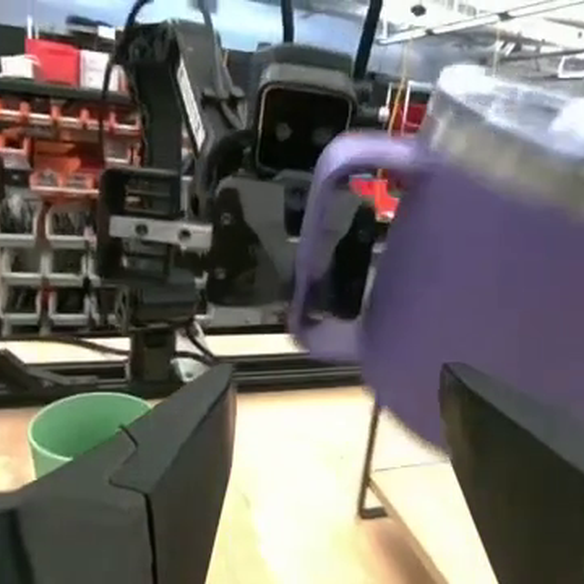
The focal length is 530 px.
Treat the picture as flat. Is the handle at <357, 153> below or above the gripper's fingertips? above
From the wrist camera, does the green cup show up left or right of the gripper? left
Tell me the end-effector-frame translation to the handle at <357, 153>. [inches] 0.4 right, then 1.6 up, then 2.6 forward
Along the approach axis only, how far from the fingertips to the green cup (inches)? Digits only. 9.1
